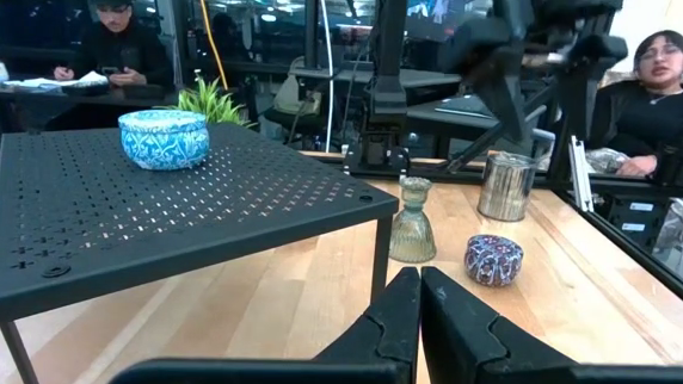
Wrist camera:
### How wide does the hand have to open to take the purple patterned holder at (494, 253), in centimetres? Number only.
5.8

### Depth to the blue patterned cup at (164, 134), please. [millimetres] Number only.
284

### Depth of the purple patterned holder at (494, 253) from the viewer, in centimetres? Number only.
41.6

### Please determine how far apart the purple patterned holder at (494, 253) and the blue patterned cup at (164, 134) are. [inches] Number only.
12.9

